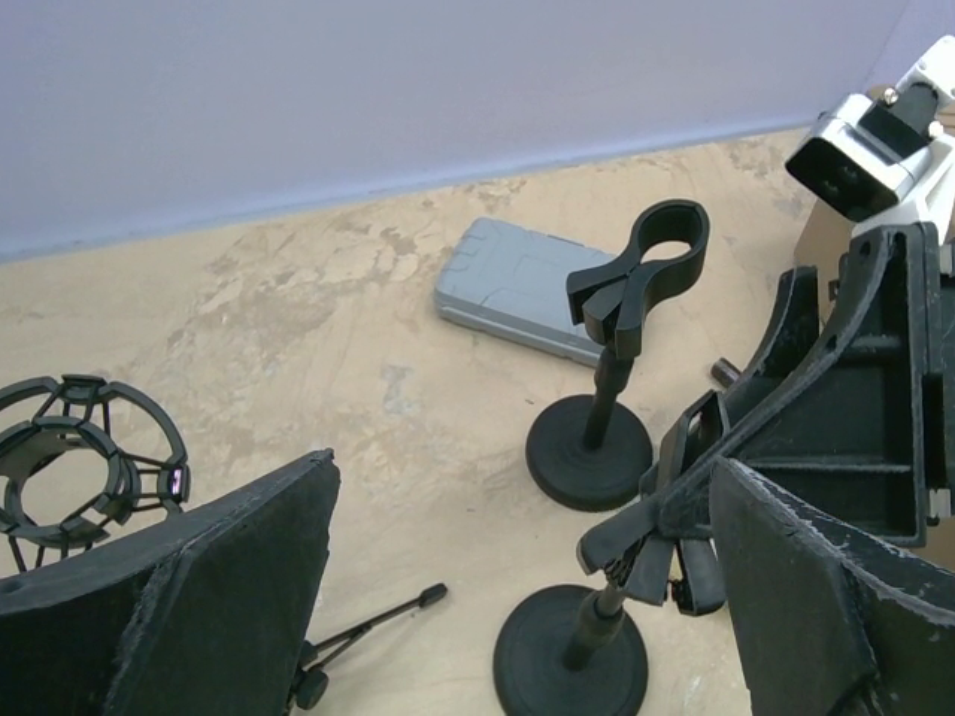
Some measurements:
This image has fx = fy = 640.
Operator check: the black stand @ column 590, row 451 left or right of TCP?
Right.

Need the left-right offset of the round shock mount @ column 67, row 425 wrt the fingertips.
Left 0.204 meters.

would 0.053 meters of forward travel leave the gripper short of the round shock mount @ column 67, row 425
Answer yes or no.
Yes.

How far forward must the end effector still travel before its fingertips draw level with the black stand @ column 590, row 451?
0.227 meters.

